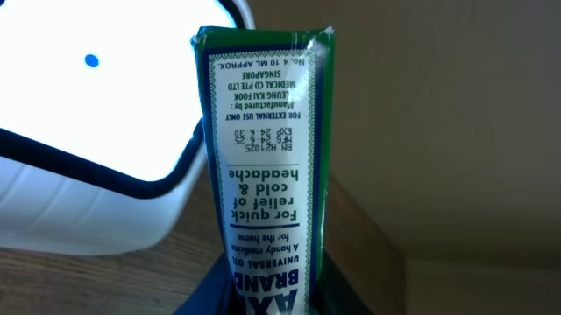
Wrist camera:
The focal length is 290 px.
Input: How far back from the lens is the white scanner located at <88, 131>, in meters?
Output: approx. 0.088 m
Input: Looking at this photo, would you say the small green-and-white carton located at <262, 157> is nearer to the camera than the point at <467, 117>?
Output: yes
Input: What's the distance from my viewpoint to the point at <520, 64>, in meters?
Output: approx. 0.188 m
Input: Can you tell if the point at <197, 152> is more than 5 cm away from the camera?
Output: yes
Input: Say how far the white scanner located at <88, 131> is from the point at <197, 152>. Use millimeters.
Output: approx. 41 mm
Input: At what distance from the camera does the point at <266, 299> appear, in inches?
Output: approx. 2.6 in
